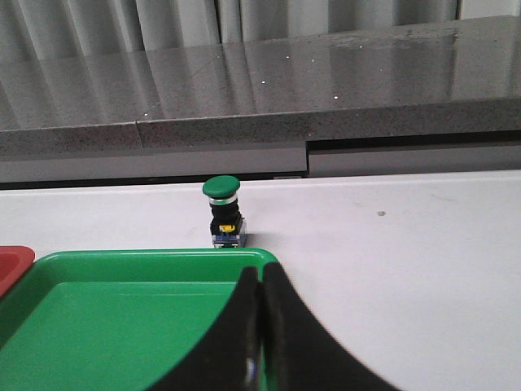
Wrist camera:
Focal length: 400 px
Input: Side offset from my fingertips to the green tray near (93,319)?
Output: left by 0.152 m
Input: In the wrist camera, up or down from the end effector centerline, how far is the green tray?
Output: down by 0.168 m
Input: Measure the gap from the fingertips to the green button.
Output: 0.285 m
